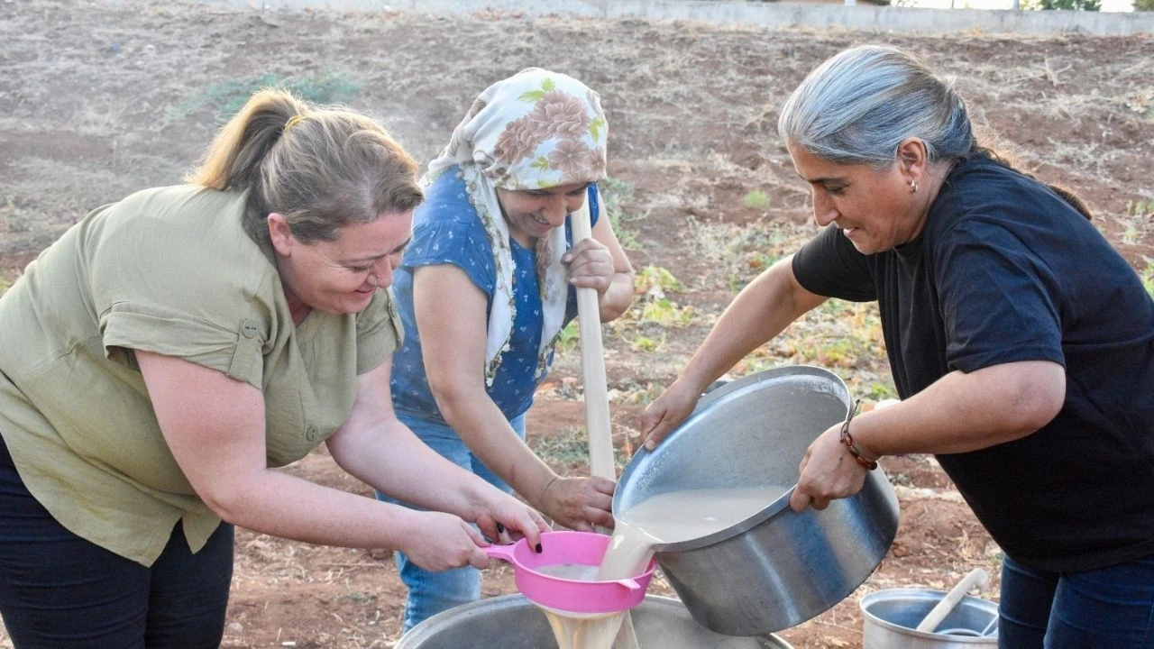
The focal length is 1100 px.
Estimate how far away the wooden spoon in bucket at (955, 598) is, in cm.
307.2
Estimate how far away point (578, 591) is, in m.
1.990
